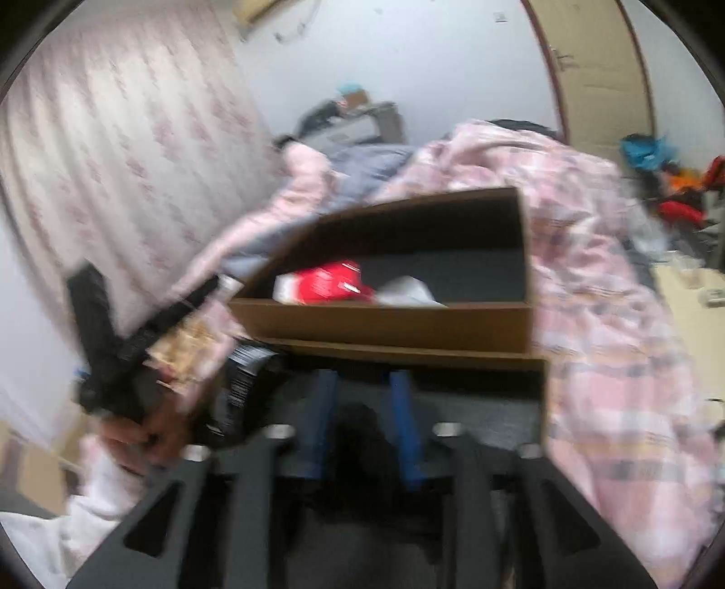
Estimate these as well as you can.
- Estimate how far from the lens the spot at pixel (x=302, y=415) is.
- 9.1 cm.
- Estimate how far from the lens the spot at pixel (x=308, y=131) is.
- 177.5 cm.
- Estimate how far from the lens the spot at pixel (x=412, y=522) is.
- 13.3 cm.
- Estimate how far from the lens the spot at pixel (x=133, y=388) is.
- 16.8 cm.
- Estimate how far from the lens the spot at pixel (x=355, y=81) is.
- 160.3 cm.
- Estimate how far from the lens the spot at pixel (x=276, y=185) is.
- 194.8 cm.
